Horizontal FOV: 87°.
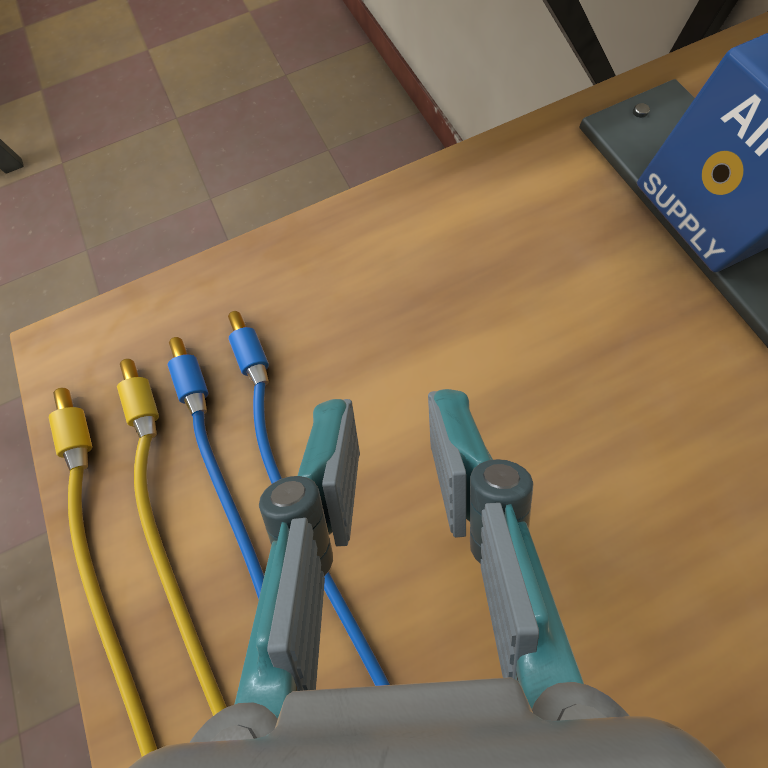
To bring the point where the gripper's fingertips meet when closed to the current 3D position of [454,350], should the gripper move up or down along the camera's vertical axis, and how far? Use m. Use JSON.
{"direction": "up", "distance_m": 0.041}

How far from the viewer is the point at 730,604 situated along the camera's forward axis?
0.19 m

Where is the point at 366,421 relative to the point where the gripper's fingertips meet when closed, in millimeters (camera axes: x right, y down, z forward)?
(-13, 0, 93)

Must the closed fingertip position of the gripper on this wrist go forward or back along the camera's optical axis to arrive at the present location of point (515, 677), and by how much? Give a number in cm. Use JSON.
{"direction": "back", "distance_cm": 6.1}

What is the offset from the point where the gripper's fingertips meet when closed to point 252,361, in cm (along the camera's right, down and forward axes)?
(-7.7, -3.4, 9.1)

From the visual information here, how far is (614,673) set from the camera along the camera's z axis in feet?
0.61

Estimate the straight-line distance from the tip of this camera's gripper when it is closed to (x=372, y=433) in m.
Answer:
0.09

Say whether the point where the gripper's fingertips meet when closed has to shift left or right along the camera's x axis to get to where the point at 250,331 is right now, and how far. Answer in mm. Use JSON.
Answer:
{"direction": "left", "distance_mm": 81}

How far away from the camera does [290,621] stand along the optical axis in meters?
0.07

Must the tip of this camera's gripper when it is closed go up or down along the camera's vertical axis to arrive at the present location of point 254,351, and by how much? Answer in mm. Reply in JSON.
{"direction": "up", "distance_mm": 40}

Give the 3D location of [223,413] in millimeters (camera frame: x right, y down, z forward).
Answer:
(-93, 17, 234)

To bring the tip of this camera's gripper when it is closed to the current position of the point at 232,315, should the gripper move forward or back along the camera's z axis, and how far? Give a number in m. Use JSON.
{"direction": "forward", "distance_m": 0.105}

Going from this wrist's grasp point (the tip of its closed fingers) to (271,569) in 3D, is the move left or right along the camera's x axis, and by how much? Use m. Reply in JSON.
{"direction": "left", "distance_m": 0.026}

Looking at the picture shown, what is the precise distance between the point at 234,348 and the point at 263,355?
0.055 ft

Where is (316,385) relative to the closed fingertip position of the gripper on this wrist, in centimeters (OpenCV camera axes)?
(-4.3, -2.0, 10.1)

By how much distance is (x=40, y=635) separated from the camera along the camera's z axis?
0.87 m

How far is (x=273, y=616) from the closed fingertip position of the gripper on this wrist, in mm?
69

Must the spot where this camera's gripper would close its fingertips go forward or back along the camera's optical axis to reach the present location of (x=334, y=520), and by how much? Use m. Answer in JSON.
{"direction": "back", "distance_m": 0.024}

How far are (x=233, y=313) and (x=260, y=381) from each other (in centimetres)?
4.8

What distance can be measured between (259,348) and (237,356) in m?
0.01
